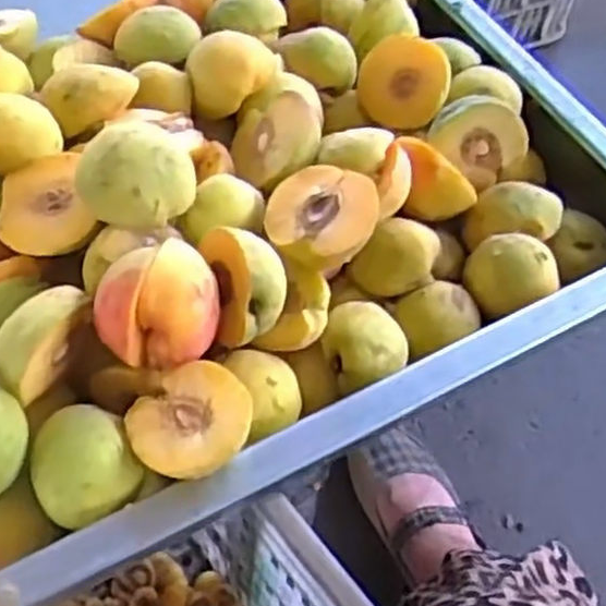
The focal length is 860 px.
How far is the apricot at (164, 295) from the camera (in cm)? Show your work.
Edges: (168, 238), (168, 369)
Actual span ≈ 6.5 cm
Apparent span = 369 − 238 = 131 px
Depth = focal length × actual span / apparent span = 860 × 6.5 / 131 = 42.7 cm
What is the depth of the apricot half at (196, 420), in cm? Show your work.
Edges: (144, 464), (238, 378)
Actual span ≈ 6.2 cm
Apparent span = √((238 − 144)² + (464 − 378)²) = 127 px
Depth = focal length × actual span / apparent span = 860 × 6.2 / 127 = 42.0 cm
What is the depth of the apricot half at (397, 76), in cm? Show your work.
Edges: (403, 34), (403, 131)
Actual span ≈ 6.7 cm
Apparent span = 131 − 34 = 97 px
Depth = focal length × actual span / apparent span = 860 × 6.7 / 97 = 59.4 cm
